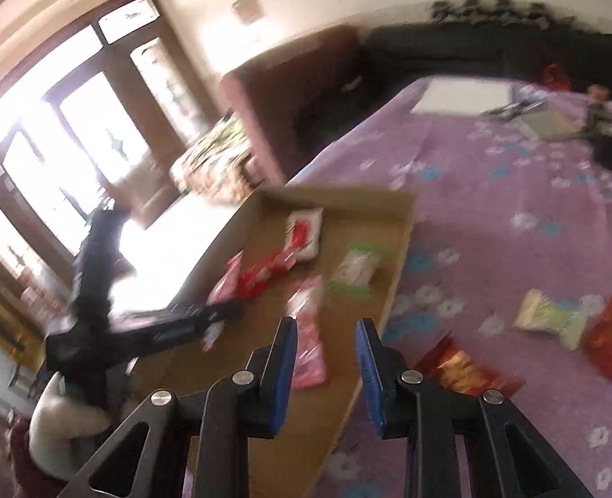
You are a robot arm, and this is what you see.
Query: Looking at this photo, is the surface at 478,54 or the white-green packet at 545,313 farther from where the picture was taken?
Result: The surface at 478,54
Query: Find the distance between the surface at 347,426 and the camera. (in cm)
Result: Around 16.8 centimetres
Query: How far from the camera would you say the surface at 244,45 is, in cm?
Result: Around 206.1 centimetres
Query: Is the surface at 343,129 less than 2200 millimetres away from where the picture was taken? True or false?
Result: True
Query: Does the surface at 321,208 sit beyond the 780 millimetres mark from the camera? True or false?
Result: False
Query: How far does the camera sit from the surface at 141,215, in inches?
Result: Around 103.0 inches
